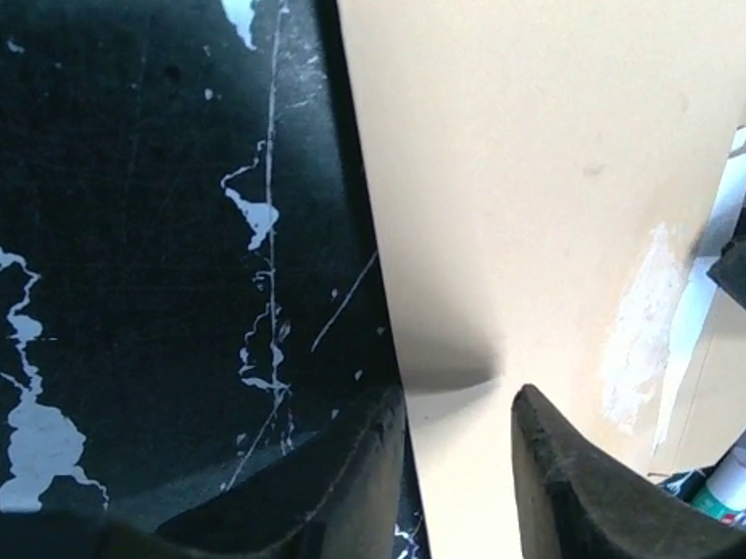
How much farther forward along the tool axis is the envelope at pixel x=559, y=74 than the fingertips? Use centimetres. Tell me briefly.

I'd say 2.4 cm.

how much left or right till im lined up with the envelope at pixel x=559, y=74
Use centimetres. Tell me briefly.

Estimate: 1.9 cm right.

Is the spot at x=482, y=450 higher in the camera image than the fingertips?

No.

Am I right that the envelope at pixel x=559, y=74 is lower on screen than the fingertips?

No.

